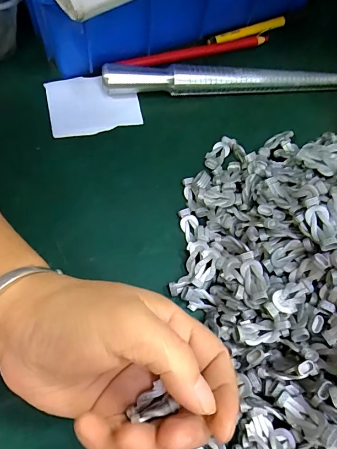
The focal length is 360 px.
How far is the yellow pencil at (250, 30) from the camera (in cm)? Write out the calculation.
Edge pixels: (208, 43), (285, 21)
Physical size across the view ≈ 7.9 cm
Apparent size = sqrt((285 - 208)^2 + (43 - 21)^2) = 80 px
Depth = focal length * physical size / apparent size = 360 * 7.9 / 80 = 35.5 cm
